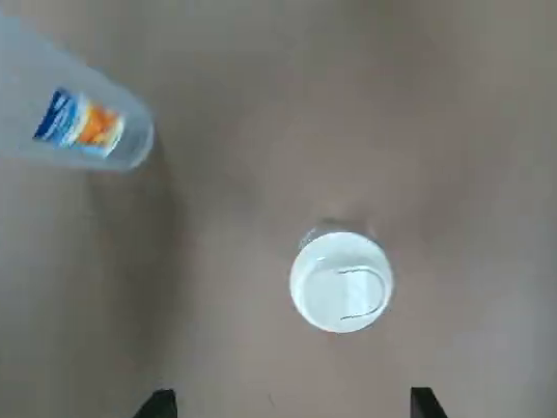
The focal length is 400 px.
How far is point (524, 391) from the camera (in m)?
0.478
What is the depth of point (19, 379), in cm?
46.2
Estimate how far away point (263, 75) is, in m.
0.435
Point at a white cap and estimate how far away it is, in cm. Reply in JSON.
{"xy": [340, 282], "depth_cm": 20.2}
